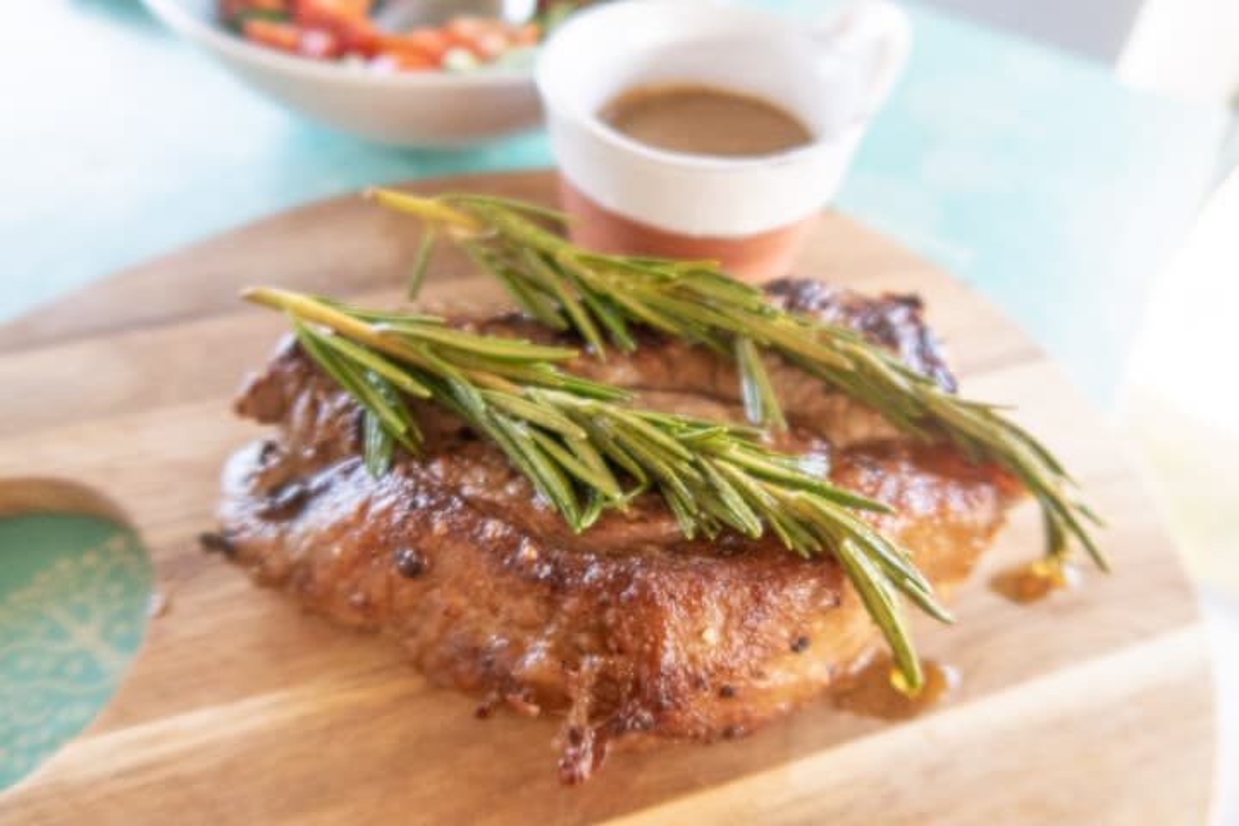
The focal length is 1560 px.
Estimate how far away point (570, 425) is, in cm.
29.9
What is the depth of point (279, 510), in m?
0.324
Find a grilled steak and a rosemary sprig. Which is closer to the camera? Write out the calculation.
Grilled steak: pixel (613, 577), depth ~ 29.6 cm
Rosemary sprig: pixel (739, 334), depth ~ 32.8 cm
Comparison: 29.6 < 32.8
Closer: grilled steak
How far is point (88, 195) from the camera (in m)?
0.442
